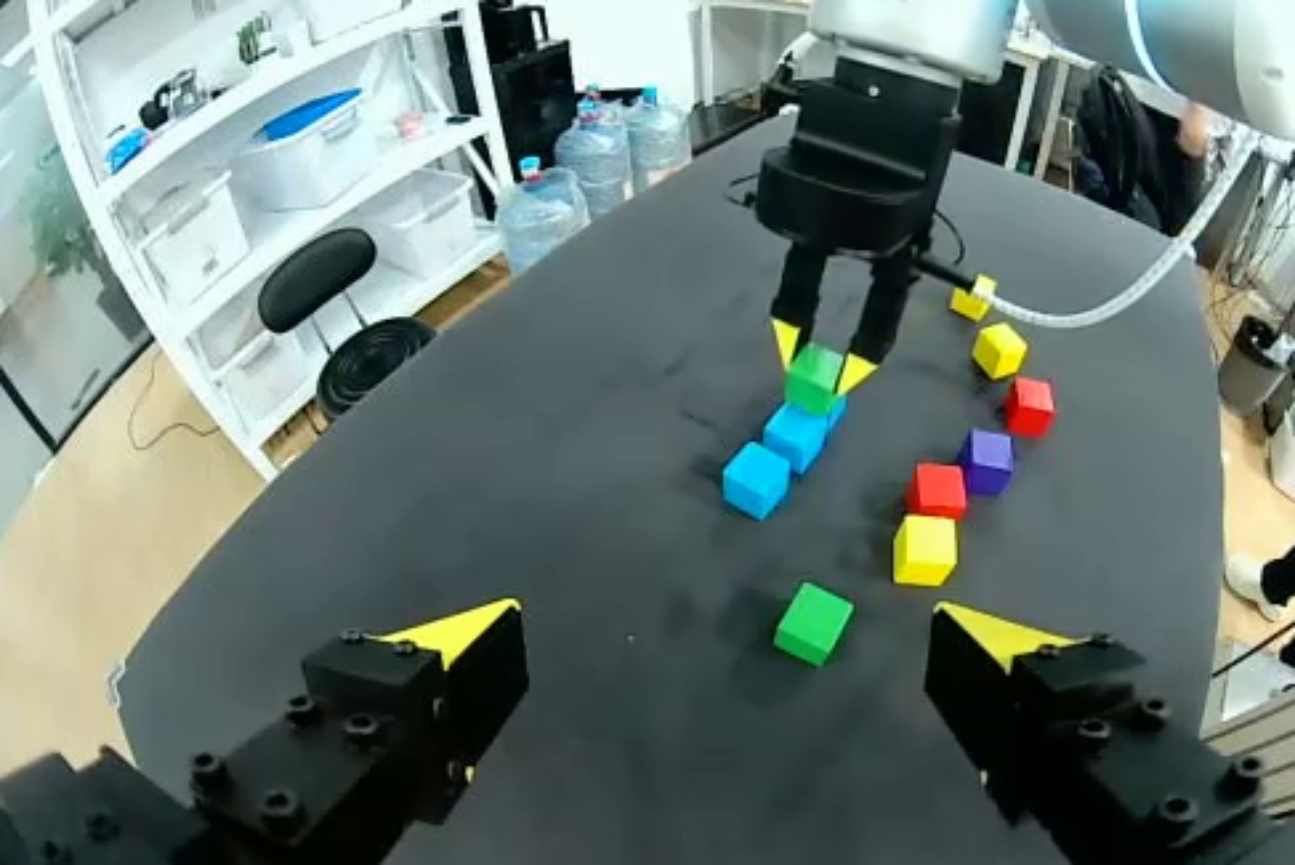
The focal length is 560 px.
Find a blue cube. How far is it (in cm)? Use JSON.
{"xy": [756, 480], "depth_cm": 32.9}
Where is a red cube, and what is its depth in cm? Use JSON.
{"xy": [940, 485], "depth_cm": 32.2}
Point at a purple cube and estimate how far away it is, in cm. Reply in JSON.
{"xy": [985, 459], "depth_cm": 33.2}
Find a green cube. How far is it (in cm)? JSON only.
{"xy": [815, 621], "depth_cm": 27.0}
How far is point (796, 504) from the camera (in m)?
0.35
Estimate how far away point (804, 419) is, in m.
0.36
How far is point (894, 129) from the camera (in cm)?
22.0
